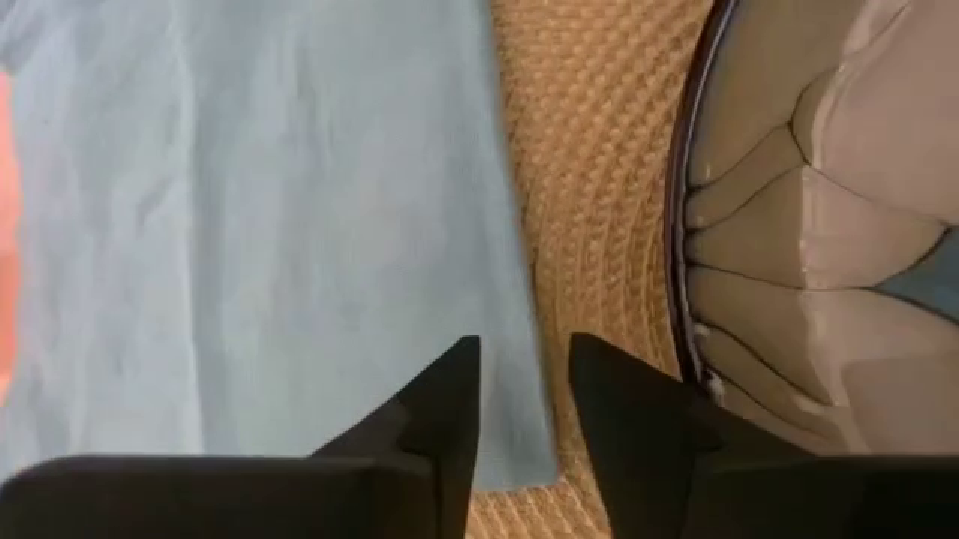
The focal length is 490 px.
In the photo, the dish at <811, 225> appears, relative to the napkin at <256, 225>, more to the right.
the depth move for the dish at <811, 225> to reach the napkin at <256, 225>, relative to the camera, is farther
